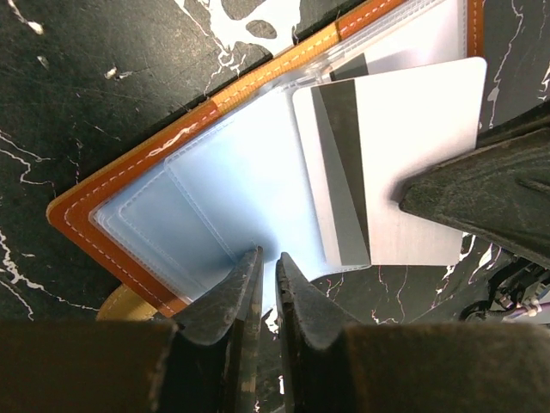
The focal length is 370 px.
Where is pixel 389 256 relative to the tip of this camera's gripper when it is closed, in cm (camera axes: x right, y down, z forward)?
(5.2, 0.2, 0.7)

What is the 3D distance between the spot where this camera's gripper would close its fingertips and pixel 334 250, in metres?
0.030

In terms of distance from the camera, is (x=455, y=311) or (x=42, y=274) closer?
(x=42, y=274)

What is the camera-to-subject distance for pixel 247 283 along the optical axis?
105 millimetres

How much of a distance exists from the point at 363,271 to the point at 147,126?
0.146 metres

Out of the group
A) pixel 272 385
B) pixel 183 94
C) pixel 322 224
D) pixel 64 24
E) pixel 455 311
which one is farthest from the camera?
pixel 455 311

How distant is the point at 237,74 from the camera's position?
110 mm

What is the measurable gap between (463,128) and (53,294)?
0.465 feet

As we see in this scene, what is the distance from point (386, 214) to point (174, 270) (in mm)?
81

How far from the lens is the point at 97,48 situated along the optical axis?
8.9cm

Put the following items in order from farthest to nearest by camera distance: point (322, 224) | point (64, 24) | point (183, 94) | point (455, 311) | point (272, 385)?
point (455, 311)
point (272, 385)
point (322, 224)
point (183, 94)
point (64, 24)

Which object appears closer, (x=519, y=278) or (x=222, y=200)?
(x=222, y=200)

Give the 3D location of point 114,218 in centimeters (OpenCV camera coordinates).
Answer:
(-4.7, 0.4, 10.8)

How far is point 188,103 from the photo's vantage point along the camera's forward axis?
0.352 feet

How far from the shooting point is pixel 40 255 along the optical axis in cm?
11.1

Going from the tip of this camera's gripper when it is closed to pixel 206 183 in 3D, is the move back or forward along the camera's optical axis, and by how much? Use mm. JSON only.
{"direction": "back", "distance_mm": 33}

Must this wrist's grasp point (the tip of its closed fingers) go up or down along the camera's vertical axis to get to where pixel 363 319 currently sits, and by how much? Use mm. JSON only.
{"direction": "down", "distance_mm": 55}

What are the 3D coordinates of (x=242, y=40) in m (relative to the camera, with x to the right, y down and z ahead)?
(-0.009, -0.047, 0.105)

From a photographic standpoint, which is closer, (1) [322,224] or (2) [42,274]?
(2) [42,274]

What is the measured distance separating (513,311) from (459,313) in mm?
66

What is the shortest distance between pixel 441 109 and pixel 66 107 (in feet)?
0.342

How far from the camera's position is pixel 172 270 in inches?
5.00

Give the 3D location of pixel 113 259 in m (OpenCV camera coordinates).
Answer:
(-0.050, 0.016, 0.115)

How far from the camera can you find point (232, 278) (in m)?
0.107

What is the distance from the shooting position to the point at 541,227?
119 millimetres

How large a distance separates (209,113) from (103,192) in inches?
1.48

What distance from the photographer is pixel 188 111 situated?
0.357 ft
